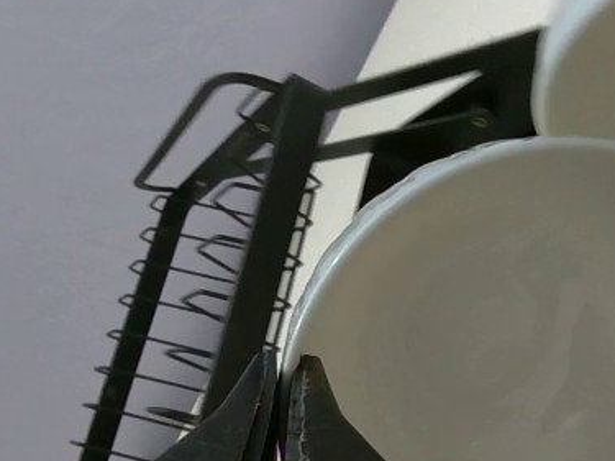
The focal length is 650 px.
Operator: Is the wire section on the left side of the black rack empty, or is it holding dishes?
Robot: The wire section on the left side of the rack is empty.
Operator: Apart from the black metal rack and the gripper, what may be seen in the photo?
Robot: White rounded dishes and a pale wall
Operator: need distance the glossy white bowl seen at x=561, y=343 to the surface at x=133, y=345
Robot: 31.2 cm.
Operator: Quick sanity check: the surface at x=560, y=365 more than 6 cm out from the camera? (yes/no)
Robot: Yes.
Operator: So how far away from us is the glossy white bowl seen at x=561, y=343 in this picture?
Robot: 15.1 cm.
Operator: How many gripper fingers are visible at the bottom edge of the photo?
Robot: Two gripper fingers are visible.
